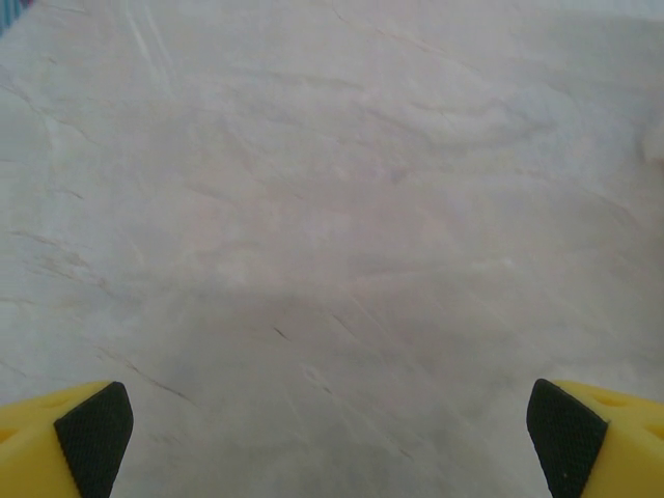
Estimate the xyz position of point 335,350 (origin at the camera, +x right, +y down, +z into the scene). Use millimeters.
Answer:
(3, 36, 148)

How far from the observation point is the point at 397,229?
172mm

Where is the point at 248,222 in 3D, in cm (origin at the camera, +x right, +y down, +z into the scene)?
(-3.3, -1.2, 17.6)

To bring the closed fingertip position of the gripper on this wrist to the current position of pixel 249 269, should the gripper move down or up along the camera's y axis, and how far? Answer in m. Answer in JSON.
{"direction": "up", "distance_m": 0.028}

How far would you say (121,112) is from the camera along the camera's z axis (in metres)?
0.213

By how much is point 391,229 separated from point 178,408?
0.347 ft

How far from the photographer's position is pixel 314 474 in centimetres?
12.8

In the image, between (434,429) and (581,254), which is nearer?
(434,429)

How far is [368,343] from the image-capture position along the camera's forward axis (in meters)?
0.149

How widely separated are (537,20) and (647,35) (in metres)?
0.060

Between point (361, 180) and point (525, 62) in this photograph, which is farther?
point (525, 62)

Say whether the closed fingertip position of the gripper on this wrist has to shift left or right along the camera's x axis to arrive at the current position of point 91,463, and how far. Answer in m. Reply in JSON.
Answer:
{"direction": "left", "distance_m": 0.047}

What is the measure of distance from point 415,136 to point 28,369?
0.189m

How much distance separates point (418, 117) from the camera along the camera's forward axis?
0.205 metres

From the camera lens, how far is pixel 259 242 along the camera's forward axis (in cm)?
17.1

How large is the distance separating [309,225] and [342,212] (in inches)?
0.62

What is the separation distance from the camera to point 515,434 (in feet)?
0.434

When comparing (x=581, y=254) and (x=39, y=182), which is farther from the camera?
(x=39, y=182)

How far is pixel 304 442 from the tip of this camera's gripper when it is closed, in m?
0.050

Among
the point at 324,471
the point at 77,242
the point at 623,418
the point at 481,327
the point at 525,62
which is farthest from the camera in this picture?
the point at 525,62

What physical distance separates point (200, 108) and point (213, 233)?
0.080m

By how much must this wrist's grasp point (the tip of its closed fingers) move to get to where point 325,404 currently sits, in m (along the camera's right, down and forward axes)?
(-0.001, 0.017, 0.046)

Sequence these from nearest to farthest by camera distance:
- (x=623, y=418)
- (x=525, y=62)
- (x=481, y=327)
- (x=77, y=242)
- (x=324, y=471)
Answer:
1. (x=623, y=418)
2. (x=324, y=471)
3. (x=481, y=327)
4. (x=77, y=242)
5. (x=525, y=62)

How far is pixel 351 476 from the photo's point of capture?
128mm

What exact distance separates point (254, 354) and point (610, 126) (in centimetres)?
20.0

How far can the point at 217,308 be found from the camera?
157 mm

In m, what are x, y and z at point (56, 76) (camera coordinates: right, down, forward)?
(-0.154, -0.099, 0.230)
